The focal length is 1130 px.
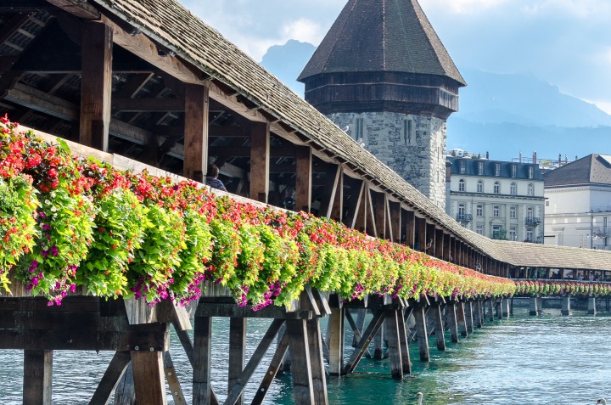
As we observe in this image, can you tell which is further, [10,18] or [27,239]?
[10,18]

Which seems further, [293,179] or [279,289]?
[293,179]

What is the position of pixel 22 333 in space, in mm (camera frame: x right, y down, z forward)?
(-2564, 1184, 10253)

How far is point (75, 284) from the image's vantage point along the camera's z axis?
736 cm

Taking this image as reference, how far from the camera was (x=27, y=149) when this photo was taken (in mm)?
6538

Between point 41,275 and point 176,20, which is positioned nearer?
point 41,275

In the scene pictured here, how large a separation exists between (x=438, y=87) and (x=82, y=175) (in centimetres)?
6137

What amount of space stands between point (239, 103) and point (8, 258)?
6.97m

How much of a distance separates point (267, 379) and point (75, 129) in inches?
188

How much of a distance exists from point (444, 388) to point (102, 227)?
63.0 ft

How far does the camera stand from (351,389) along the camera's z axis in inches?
951

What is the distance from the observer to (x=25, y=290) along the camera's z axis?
7009mm

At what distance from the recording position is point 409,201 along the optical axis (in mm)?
26035

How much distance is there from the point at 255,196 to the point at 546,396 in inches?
478

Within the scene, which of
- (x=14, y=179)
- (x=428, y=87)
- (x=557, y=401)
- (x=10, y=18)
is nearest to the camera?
(x=14, y=179)

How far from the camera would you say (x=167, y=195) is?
28.8 ft

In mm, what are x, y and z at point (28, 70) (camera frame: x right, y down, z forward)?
(-2671, -1276, 10948)

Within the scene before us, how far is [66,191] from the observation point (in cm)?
678

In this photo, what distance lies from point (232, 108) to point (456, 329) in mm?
31836

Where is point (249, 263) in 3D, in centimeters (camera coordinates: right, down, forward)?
(-55, 60, 1113)

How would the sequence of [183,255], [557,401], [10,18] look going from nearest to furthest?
[183,255] < [10,18] < [557,401]

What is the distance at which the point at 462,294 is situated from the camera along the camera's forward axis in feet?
127

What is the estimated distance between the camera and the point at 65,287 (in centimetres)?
716
